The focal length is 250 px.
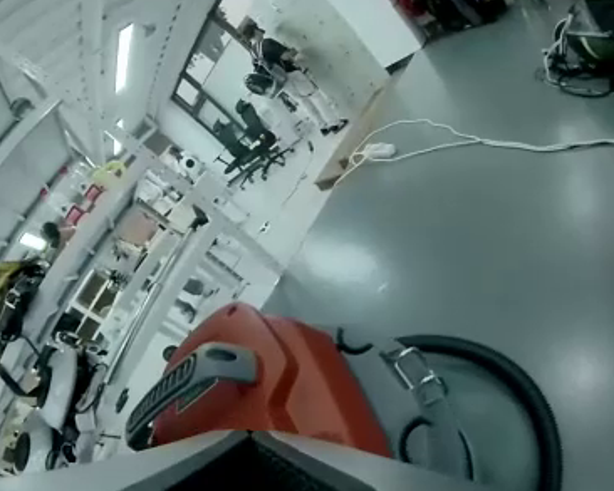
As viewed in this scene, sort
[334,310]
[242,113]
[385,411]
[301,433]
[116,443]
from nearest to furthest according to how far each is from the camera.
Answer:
1. [301,433]
2. [385,411]
3. [334,310]
4. [116,443]
5. [242,113]

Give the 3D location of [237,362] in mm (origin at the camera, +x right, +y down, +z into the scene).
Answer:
(-44, 77, 149)

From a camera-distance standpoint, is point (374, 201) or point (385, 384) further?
point (374, 201)

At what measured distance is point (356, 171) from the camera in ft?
4.316

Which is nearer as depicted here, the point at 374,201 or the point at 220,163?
the point at 374,201

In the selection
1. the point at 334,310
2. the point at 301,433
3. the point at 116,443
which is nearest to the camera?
the point at 301,433

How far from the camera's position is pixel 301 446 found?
0.077m

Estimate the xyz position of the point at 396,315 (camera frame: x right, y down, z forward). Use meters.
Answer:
(0.227, 0.166, 0.613)

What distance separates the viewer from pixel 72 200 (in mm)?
705

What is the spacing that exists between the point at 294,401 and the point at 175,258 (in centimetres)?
102.4

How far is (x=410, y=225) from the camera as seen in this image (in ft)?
2.654

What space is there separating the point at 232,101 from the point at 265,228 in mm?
3680

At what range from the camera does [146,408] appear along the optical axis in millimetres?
136

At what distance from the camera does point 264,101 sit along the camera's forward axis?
4078 millimetres

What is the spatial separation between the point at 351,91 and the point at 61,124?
3.264m

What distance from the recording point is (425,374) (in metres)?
0.187

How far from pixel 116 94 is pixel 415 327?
491.7 cm

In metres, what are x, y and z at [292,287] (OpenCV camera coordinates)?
(-0.054, 0.164, 0.988)

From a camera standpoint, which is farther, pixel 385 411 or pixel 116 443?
pixel 116 443

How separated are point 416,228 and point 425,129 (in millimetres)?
676

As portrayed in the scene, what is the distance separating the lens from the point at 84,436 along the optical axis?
50.1cm

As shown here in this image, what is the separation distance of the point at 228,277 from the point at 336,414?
61.48 inches

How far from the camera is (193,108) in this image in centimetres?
503.6
